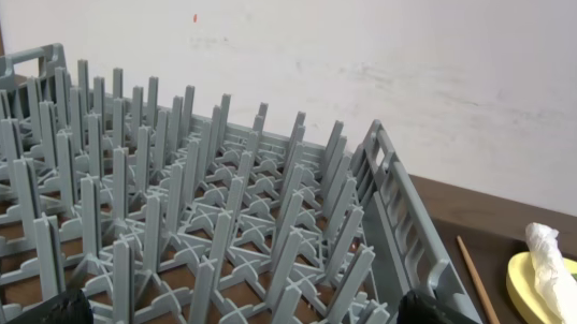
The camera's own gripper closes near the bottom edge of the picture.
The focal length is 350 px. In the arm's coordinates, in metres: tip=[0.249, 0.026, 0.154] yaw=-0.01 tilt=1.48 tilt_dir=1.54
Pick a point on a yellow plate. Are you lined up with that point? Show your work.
Yellow plate: at (542, 320)
Going straight down, the gripper lands: below the image
Offset right in the image: about 0.320 m
Offset up in the image: about 0.149 m
Image right, in the arm's axes = (cos(yaw), sin(yaw)) = (cos(-0.01), sin(-0.01)) = (1.000, -0.010)
Image up, in the arm's axes = (-sin(yaw), cos(yaw)) = (0.010, 1.000)
Move = offset right * image right + offset up * image up = 0.320 * (1.000, -0.010) + 0.149 * (0.010, 1.000) = (0.321, 0.146) m
New position = tip + move = (0.249, 0.026) + (0.321, 0.146) = (0.570, 0.172) m
Distance to move = sqrt(0.321^2 + 0.146^2) = 0.353 m
Lined up (within 0.02 m)? 0.353 >= 0.02, so no
